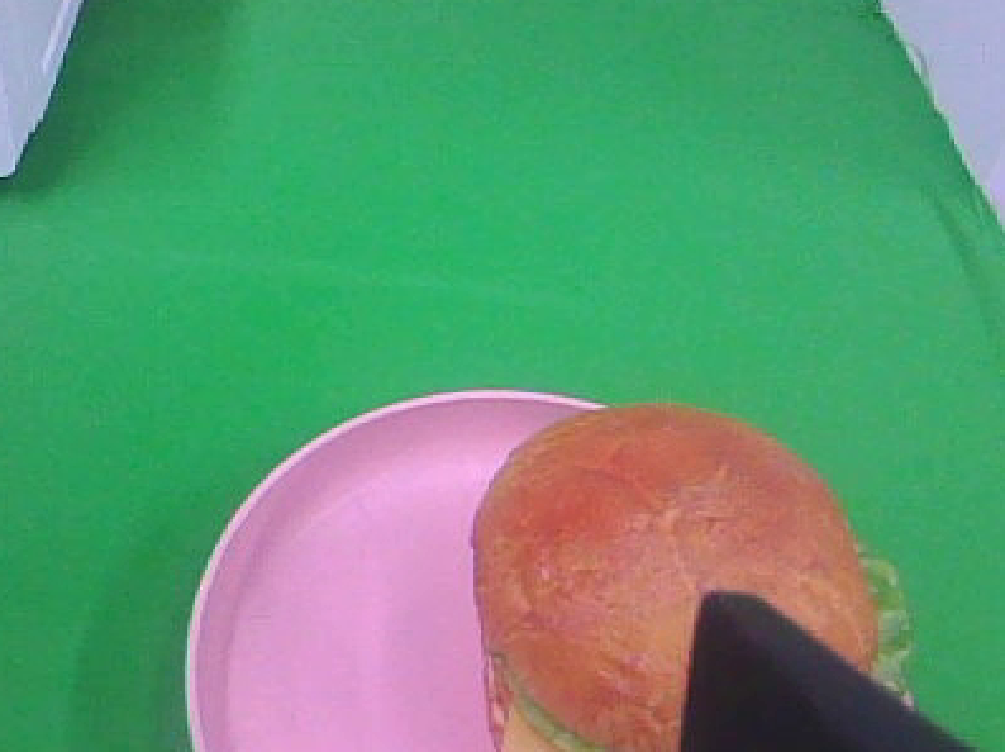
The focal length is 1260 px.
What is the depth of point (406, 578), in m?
0.409
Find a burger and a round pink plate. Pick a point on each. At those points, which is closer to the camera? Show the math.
Burger: pixel (661, 593), depth ~ 30.8 cm
Round pink plate: pixel (335, 717), depth ~ 37.4 cm
Comparison: 30.8 < 37.4
Closer: burger
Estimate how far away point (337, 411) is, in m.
0.467
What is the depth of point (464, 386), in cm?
48.1
